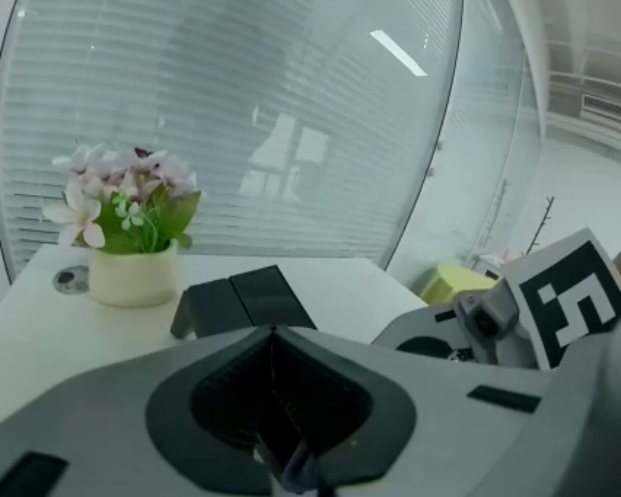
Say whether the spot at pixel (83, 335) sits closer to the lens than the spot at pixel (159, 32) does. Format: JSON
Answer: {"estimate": true}
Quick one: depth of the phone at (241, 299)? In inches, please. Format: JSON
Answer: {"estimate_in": 7.8}
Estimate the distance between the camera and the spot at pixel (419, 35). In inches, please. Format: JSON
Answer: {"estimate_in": 16.5}
